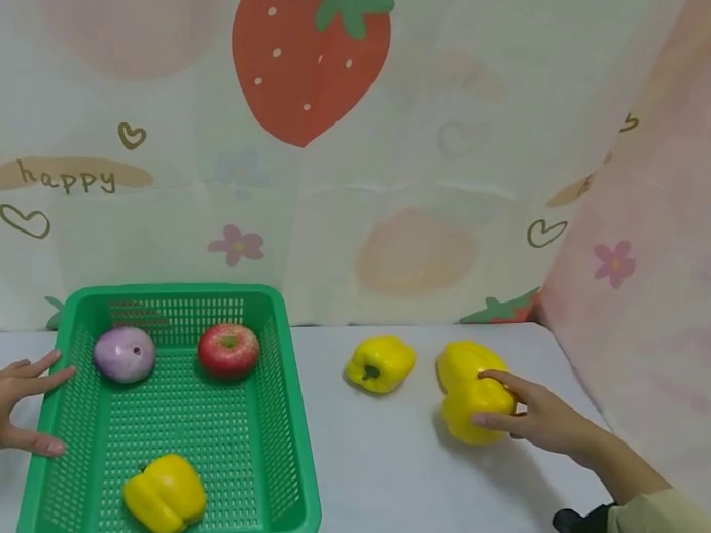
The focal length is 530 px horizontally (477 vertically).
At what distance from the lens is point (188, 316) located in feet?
2.186

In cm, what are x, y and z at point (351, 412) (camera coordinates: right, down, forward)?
(-0.6, 21.3, 69.0)

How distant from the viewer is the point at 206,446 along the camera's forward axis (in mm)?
598

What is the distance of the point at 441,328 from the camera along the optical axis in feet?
2.795

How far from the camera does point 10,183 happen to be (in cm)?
48.5

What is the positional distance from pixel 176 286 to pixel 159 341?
0.091 metres

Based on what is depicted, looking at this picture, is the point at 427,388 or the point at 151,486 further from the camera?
the point at 427,388

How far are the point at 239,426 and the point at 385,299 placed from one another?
0.287 m

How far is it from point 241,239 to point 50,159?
23.3 centimetres

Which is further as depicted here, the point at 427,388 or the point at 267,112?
the point at 427,388

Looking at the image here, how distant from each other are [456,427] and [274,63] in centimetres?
48.5

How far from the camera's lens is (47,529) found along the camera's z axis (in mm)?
418

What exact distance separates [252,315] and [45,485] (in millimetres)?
319

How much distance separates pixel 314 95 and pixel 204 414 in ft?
1.406

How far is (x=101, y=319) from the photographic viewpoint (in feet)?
2.057

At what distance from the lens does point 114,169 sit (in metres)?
0.505

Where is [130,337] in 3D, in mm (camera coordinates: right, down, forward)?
(-280, 98, 623)

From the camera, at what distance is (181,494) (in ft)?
1.624

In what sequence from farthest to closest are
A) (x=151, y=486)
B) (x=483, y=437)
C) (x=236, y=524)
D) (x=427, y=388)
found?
(x=427, y=388) → (x=483, y=437) → (x=236, y=524) → (x=151, y=486)

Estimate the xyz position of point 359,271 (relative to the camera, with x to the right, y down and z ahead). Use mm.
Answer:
(4, 7, 714)

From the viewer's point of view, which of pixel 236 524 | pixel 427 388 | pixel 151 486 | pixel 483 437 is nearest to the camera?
pixel 151 486

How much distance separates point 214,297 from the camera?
0.665 meters

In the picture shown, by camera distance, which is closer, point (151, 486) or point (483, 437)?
point (151, 486)
